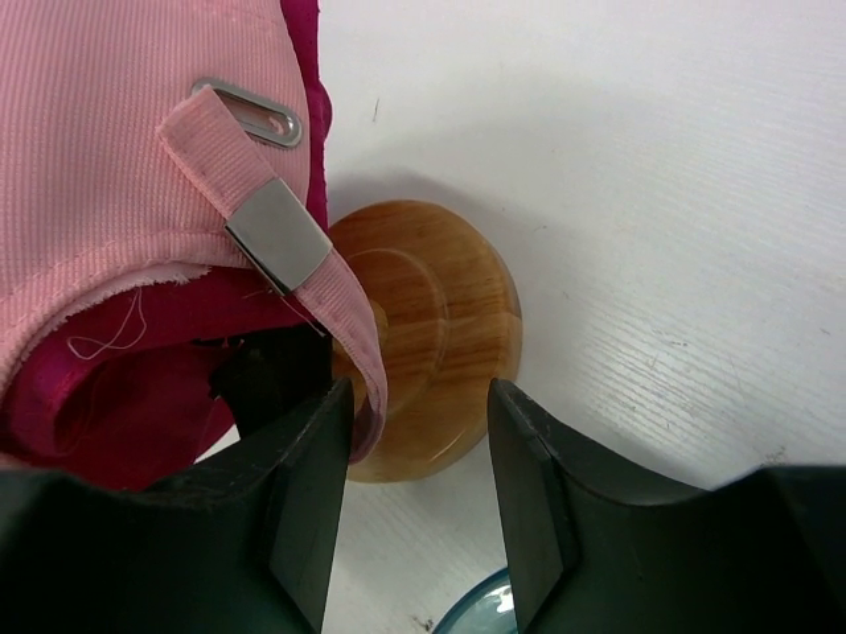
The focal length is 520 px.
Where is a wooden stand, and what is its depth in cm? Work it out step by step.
Pixel: (439, 287)
Endpoints: (420, 203), (440, 469)
Size in the image = sqrt((440 - 420)^2 + (469 - 203)^2) = 267 px
Physical size ≈ 13.9 cm
Depth = focal length * physical size / size in the image = 520 * 13.9 / 267 = 27.1 cm
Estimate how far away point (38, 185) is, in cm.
8.9
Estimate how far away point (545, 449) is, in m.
0.090
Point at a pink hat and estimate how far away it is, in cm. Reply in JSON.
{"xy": [134, 157], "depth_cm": 9.8}
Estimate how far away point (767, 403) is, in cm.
20.3
